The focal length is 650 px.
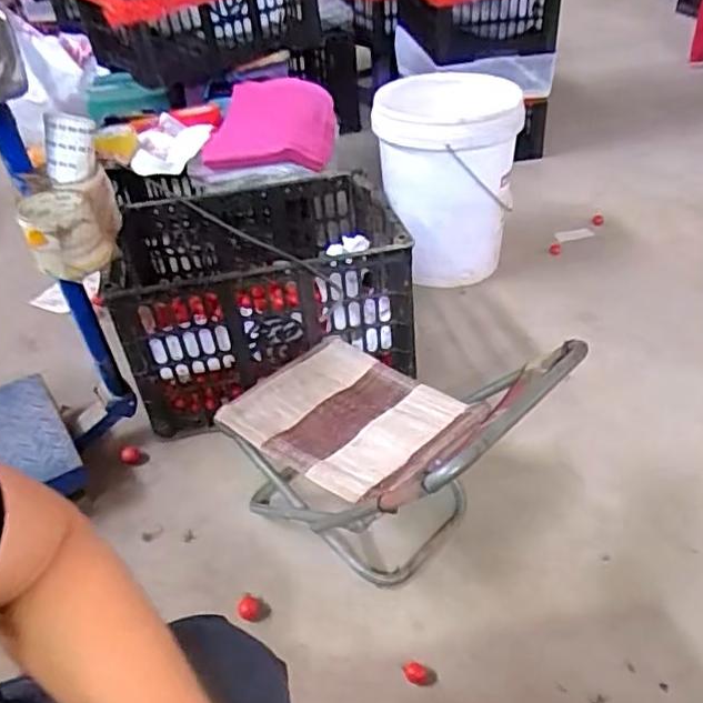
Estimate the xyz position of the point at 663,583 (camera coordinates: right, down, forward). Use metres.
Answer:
(0.419, 0.312, 0.808)

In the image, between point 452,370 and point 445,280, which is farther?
point 445,280

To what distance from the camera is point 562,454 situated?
1013mm

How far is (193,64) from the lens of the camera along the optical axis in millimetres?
1621

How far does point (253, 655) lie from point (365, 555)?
438 millimetres

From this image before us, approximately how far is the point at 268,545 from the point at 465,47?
1608mm

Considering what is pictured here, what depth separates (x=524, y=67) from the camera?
187.9 cm

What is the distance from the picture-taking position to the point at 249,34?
1627mm

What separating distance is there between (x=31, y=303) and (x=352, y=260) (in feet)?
2.969

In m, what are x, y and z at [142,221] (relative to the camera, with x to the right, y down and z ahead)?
(-0.396, -0.237, 1.318)

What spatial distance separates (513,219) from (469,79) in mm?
490

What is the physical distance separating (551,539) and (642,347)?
0.508 metres

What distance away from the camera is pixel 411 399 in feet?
2.950

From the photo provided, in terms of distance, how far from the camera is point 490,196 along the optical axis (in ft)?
4.491

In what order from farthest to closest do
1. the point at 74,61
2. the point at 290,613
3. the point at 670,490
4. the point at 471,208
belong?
the point at 74,61, the point at 471,208, the point at 670,490, the point at 290,613

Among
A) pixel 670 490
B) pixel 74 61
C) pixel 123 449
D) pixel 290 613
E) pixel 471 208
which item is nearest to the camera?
pixel 290 613

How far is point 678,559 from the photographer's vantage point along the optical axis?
839mm

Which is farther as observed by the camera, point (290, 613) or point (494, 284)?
point (494, 284)

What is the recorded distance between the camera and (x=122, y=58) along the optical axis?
160.8 centimetres

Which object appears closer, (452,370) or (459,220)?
(452,370)

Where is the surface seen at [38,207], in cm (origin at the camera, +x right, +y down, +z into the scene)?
(-39.8, -17.6, 89.2)

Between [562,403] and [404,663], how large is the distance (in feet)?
1.754

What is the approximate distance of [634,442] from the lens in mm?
1013
